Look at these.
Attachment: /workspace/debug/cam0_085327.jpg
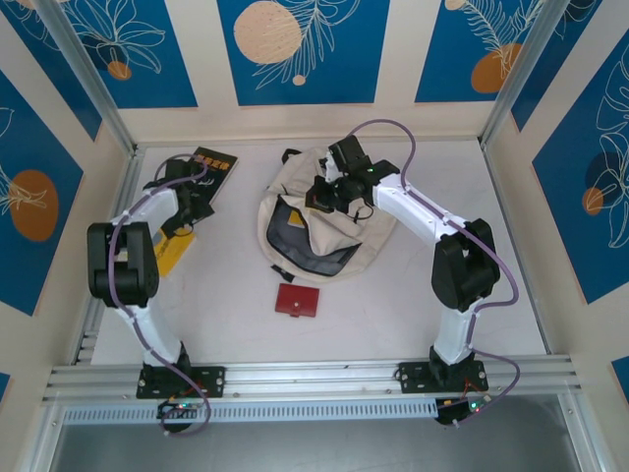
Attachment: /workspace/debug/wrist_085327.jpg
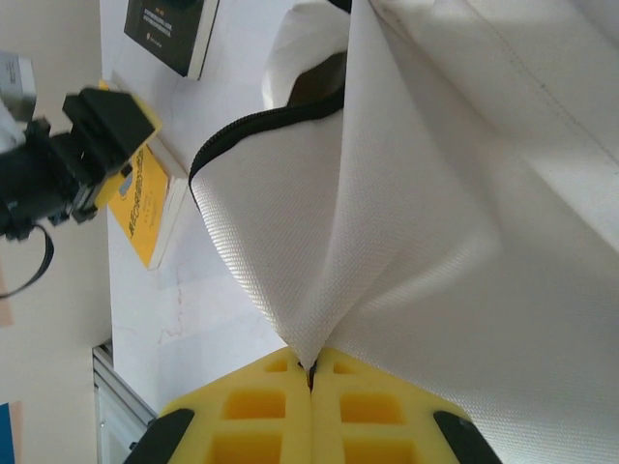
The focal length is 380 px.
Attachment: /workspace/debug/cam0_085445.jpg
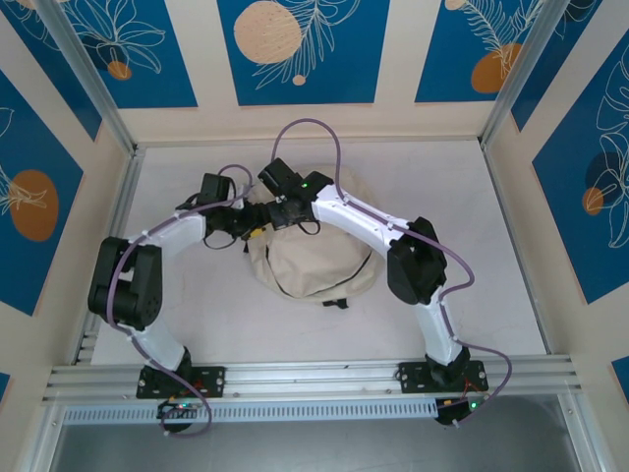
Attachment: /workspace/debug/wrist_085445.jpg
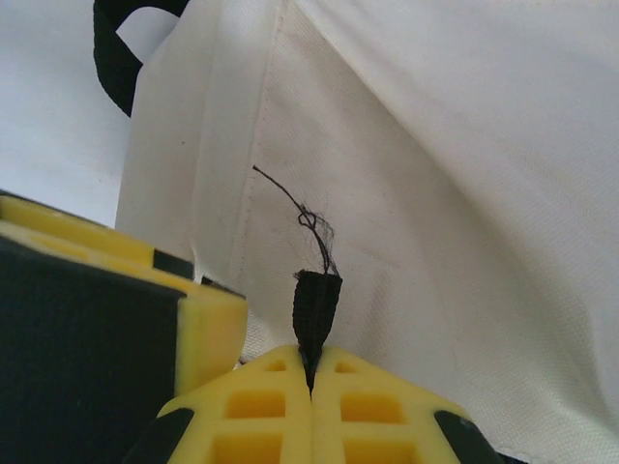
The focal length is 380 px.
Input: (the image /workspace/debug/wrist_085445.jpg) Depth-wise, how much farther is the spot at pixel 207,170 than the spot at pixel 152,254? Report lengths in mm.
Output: 38
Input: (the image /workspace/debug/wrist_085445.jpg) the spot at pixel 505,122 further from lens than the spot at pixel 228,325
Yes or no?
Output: yes
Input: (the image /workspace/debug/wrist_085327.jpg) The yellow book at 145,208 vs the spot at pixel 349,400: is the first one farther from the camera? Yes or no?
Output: yes
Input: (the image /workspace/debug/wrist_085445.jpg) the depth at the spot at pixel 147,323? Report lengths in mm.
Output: 66
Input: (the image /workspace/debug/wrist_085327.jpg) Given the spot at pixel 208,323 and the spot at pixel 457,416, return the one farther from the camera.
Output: spot at pixel 208,323
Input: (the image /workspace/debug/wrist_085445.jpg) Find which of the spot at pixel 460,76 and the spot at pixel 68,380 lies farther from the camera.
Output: spot at pixel 460,76
